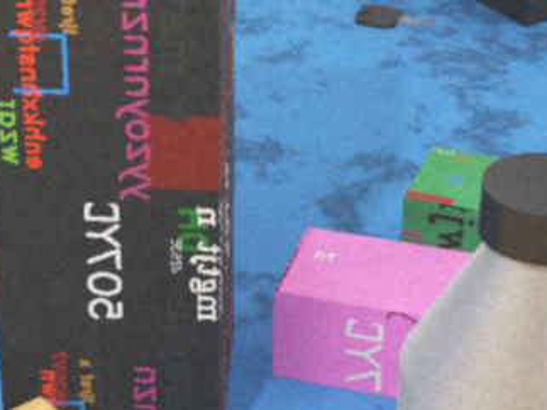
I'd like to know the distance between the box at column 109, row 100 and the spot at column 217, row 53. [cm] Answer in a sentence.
The spot at column 217, row 53 lies at a distance from the box at column 109, row 100 of about 3.6 centimetres.

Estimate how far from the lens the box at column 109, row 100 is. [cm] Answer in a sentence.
Relative to the camera, the box at column 109, row 100 sits at a depth of 50.3 centimetres.

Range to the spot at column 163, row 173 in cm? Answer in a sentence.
The estimated depth of the spot at column 163, row 173 from the camera is 51.5 centimetres.

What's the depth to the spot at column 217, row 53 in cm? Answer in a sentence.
The z-distance from the camera to the spot at column 217, row 53 is 49.4 centimetres.

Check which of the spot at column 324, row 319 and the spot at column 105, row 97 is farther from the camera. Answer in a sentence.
Of the spot at column 324, row 319 and the spot at column 105, row 97, the one with the larger depth is the spot at column 324, row 319.

